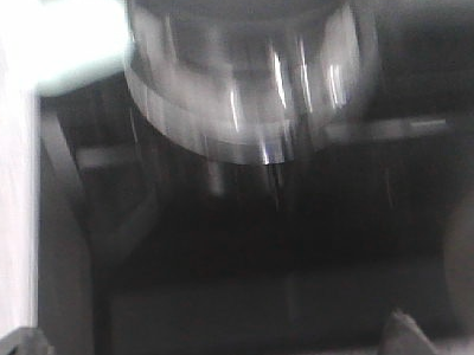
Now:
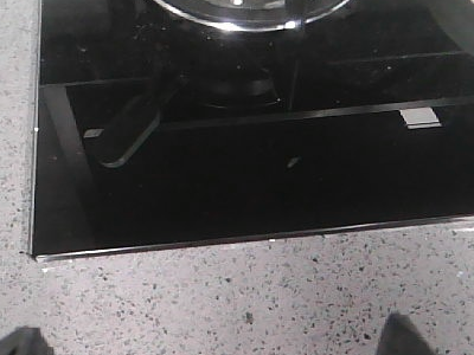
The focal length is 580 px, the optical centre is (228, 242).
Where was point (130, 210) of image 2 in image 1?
[131, 327]
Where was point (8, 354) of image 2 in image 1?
on the gripper
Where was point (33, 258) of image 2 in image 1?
out of view
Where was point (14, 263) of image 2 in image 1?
out of view
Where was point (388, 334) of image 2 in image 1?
on the gripper
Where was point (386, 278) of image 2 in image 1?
out of view
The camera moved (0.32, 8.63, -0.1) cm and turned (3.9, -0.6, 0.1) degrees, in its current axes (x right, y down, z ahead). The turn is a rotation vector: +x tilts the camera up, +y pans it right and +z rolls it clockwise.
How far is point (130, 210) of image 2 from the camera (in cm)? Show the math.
Match in image 1: (131, 327)
Lens distortion: small
Corrected for the turn = (131, 327) rotated by (-3.9, 0.6, -0.1) degrees = (136, 368)
Shift in y = 368 - 210 = 158 px
Pixels from centre = 368 - 242 = 126 px
Depth = (focal length · move down - pixels from centre · move ahead) / shift = (580 · 8.63 - 126 · (-0.1)) / 158 = (5005.4 - (-12.6)) / 158 = 5018 / 158 = 31.8 cm
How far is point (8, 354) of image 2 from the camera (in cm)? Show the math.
Match in image 1: it moves with the camera, so can't triangulate
Depth ≈ 9.4 cm
